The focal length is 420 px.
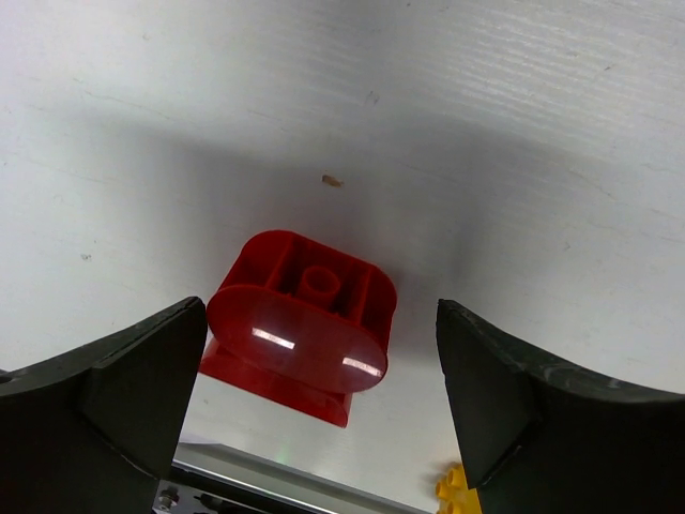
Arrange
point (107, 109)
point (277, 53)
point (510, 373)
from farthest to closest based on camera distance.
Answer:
point (107, 109) → point (277, 53) → point (510, 373)

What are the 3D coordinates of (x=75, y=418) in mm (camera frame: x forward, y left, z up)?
(76, 47, -29)

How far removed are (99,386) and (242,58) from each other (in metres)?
0.09

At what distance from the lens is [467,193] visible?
0.13 metres

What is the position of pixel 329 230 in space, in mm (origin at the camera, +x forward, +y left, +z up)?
(148, 2, 11)

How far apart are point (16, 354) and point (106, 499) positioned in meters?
0.23

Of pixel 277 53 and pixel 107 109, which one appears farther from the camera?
pixel 107 109

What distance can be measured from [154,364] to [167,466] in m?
0.03

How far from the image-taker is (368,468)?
0.25 meters

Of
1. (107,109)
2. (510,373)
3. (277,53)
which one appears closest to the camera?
(510,373)

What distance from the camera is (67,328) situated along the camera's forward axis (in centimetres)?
22.5

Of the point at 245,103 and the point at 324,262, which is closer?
the point at 245,103

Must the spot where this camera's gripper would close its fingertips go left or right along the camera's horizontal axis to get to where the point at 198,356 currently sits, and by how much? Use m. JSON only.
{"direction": "left", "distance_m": 0.041}

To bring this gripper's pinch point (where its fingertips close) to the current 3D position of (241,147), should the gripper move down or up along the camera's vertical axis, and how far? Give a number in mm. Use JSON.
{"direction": "up", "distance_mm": 53}

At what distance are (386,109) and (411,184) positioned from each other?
0.080 ft

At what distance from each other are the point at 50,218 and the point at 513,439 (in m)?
0.19

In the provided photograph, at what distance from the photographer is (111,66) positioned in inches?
4.99

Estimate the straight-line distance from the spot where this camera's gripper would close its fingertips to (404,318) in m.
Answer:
0.04

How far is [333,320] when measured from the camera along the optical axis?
12.9cm

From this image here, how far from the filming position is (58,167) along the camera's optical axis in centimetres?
15.6

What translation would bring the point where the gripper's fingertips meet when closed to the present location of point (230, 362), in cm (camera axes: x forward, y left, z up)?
(0.5, 3.3, -2.1)

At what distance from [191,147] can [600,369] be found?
0.563 ft

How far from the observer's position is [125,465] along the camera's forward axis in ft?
0.31

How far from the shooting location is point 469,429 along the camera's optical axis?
4.38 inches

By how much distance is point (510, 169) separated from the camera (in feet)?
0.40

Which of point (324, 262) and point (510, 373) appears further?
point (324, 262)

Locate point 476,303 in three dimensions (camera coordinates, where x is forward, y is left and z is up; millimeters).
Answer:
(154, -52, -16)
